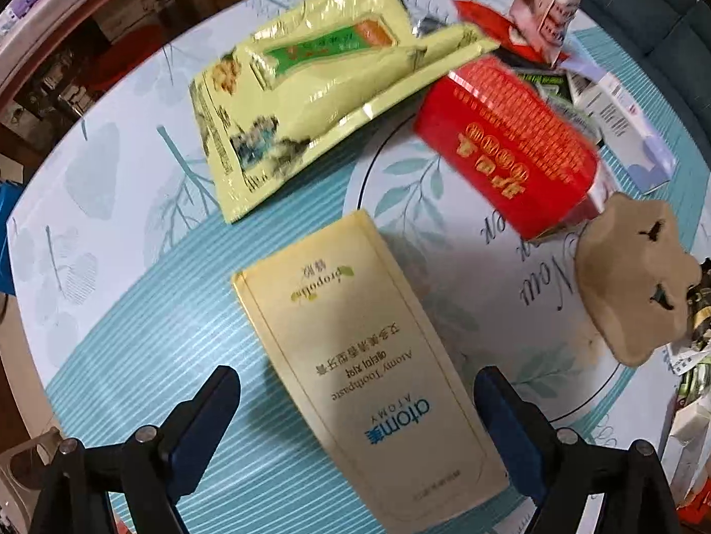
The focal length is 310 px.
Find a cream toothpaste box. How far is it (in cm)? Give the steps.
Position in the image: (365, 358)
Edges: (304, 421), (441, 340)
Apparent span = sqrt((441 - 304)^2 + (421 - 340)^2) = 159 px
True span ≈ 4.9 cm
Distance = focal length * true span / apparent span = 310 * 4.9 / 159 = 9.6 cm
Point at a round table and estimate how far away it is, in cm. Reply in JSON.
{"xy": [102, 186], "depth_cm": 14.6}
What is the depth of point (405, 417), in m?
0.091
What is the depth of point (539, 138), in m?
0.104
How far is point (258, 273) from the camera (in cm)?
9.4
